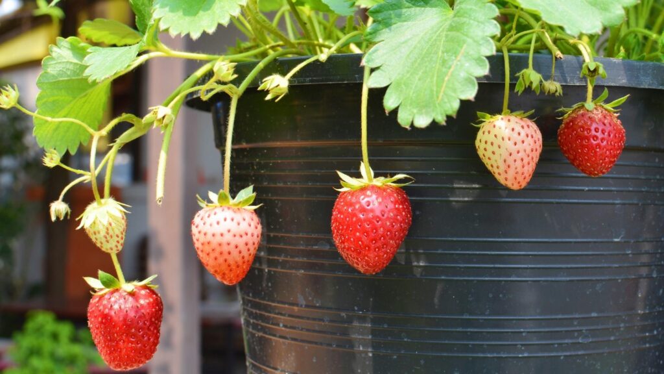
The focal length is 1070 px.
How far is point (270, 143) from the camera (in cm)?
46.3
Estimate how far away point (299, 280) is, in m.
0.46
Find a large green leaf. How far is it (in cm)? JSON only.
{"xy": [68, 97], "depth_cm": 49.5}
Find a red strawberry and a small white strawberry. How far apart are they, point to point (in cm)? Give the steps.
Red strawberry: at (370, 221), depth ≈ 40.0 cm
Small white strawberry: at (509, 148), depth ≈ 40.1 cm
Offset across the image ≈ 5.9 cm
Depth offset = 40.1 - 40.0 = 0.1 cm
Total distance = √(offset across the image² + depth offset²) = √(5.9² + 0.1²) = 5.9 cm
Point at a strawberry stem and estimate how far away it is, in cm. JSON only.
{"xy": [365, 123], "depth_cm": 40.9}
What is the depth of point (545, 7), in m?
0.39
